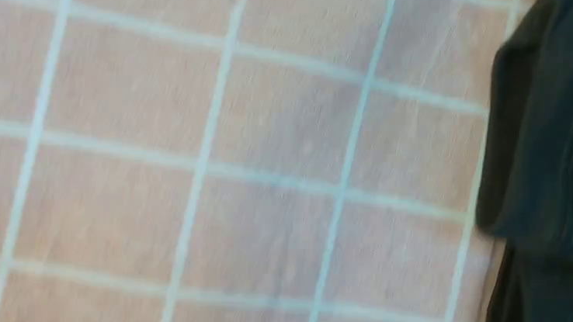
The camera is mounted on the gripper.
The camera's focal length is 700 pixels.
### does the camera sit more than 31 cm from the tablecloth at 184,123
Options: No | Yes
No

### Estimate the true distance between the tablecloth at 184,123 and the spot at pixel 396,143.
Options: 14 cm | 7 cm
7 cm

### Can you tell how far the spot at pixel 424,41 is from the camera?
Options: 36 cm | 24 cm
24 cm

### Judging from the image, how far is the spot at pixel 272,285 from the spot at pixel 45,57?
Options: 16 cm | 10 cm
10 cm

